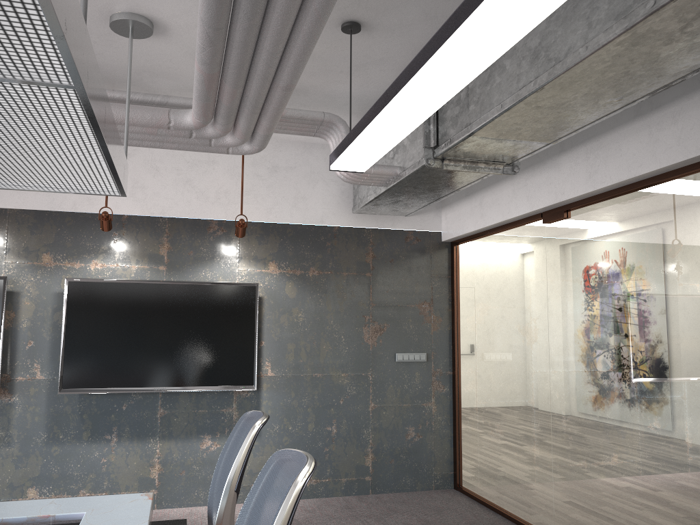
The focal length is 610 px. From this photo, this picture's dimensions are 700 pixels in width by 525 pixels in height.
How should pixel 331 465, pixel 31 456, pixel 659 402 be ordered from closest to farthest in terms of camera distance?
pixel 659 402 → pixel 31 456 → pixel 331 465

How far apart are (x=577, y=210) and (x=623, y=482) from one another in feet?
5.93

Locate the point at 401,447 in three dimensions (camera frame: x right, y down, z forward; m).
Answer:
(0.50, 1.78, 5.83)

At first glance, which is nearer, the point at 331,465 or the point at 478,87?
the point at 478,87

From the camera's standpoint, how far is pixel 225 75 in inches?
122

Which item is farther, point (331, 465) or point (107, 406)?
point (331, 465)

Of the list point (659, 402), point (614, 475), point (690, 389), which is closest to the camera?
point (690, 389)

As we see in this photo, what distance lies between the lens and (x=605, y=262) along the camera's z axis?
13.0 ft

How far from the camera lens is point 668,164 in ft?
10.9

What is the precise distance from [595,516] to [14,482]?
4.43 meters

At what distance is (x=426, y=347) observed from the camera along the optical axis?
6007mm

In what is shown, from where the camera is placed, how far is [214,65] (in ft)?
9.63

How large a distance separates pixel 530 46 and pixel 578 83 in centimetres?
33

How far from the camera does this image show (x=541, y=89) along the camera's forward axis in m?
2.88

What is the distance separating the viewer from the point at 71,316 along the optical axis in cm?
505

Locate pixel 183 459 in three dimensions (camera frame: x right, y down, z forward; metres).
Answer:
(-1.45, 1.72, 5.29)

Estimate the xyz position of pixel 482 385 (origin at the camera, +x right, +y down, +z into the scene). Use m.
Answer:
(1.20, 1.12, 5.51)

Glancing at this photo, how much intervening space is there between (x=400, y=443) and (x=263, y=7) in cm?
446

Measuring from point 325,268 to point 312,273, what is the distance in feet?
0.48

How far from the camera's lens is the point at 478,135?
3.56 m

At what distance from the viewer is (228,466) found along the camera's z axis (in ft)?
8.29

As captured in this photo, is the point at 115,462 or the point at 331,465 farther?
the point at 331,465

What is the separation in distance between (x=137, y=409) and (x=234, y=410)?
83cm
